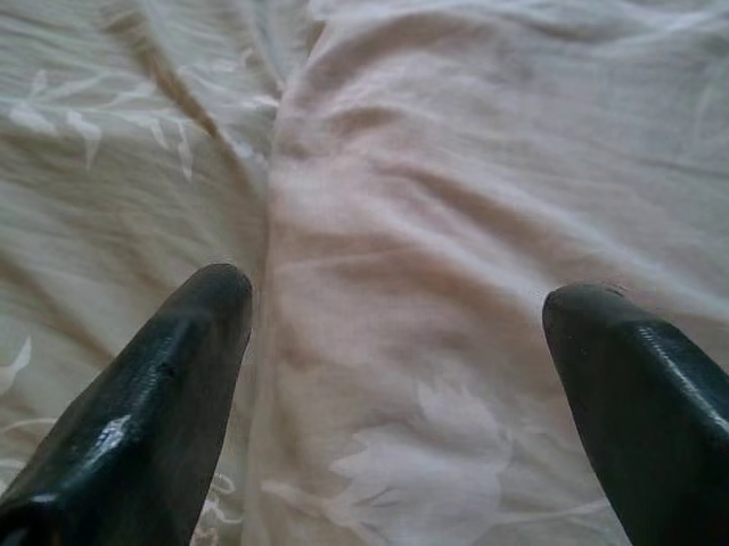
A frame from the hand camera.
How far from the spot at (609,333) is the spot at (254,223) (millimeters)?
229 mm.
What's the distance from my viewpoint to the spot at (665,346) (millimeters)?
68 mm.
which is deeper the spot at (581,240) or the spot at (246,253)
The spot at (246,253).
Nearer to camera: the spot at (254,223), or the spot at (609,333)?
The spot at (609,333).
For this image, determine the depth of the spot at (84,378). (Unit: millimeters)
231 mm.
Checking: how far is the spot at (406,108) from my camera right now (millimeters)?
212 mm.
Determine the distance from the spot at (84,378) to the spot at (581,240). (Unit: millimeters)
244 mm.
